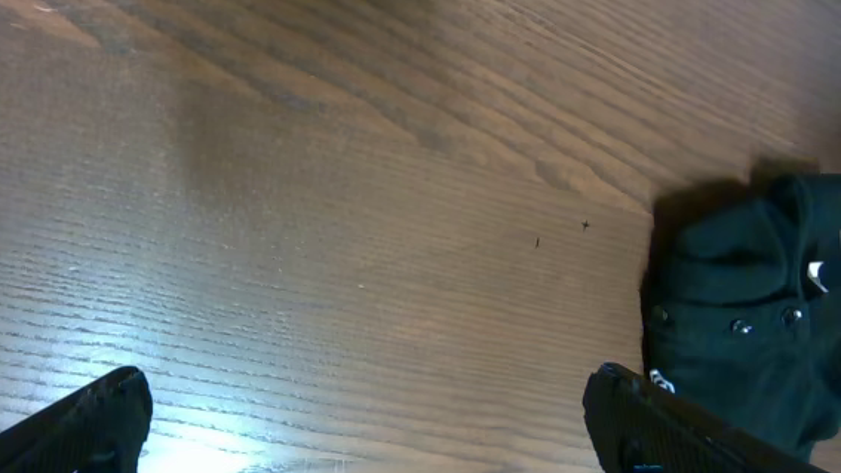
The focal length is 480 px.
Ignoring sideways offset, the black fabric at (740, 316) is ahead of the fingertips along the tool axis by 16.9 cm.
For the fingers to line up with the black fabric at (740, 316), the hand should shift 23.0 cm to the right.
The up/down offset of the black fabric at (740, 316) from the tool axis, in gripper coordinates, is 11.1 cm down.
